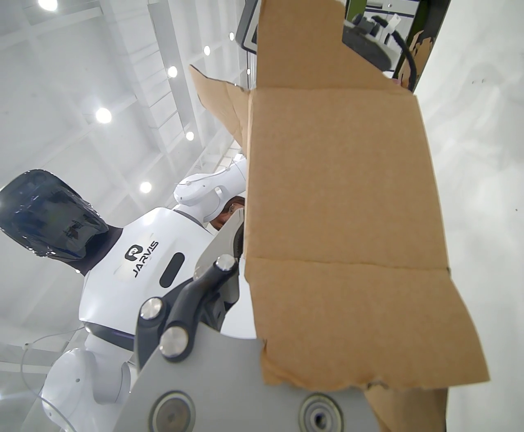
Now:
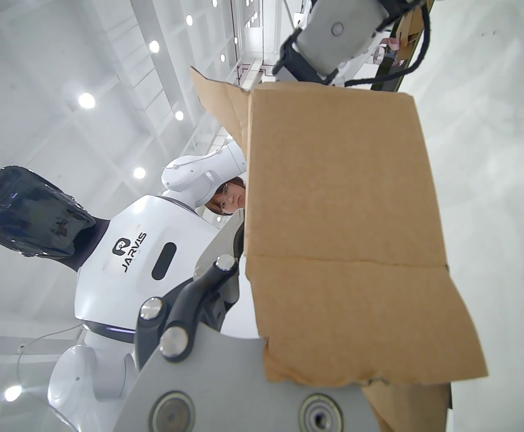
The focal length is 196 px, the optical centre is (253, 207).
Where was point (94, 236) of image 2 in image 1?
[106, 242]
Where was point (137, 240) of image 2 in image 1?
[149, 248]
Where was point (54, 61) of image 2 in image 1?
[77, 76]
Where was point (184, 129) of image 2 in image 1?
[193, 149]
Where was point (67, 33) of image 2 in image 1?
[92, 52]
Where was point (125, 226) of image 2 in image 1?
[139, 234]
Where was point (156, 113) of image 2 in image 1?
[168, 132]
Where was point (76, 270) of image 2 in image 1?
[84, 273]
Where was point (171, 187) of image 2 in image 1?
[183, 201]
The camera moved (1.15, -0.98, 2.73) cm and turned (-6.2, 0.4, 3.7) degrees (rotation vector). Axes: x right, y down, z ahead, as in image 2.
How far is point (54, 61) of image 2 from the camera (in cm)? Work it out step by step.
In image 1: (77, 76)
Lens distortion: too large to triangulate
Depth by eye ≈ 292.6 cm
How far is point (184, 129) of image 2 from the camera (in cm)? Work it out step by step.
In image 1: (193, 149)
Lens distortion: small
With the camera's turn undone = (193, 149) rotated by (6.2, -0.4, -3.7) degrees = (185, 129)
Parallax in x = 185 − 184 = 1 px, too small to triangulate
Depth by eye ≈ 543.6 cm
